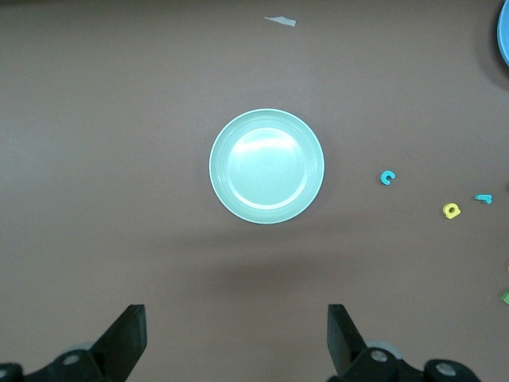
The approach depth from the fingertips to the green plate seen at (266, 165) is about 395 millimeters.
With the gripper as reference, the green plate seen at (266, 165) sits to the right.
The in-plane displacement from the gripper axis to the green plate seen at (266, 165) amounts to 26 millimeters right and 80 millimeters up.
